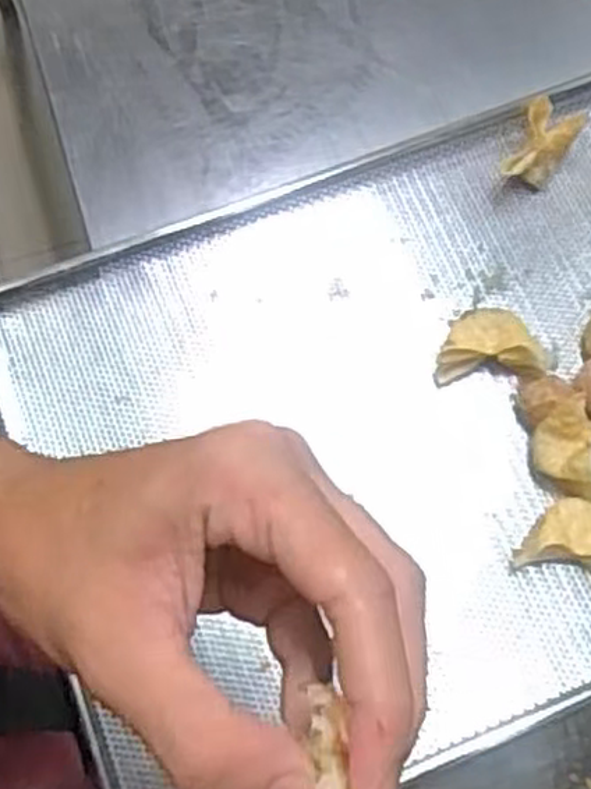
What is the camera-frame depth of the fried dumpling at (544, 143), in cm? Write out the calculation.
Edge pixels: (546, 96), (510, 183)
Real span across the view ≈ 7.2 cm
Span in pixels = √((546 - 510)² + (183 - 96)²) = 94 px
Focal length ≈ 940 px
Depth = focal length × real span / span in pixels = 940 × 7.2 / 94 = 72.0 cm
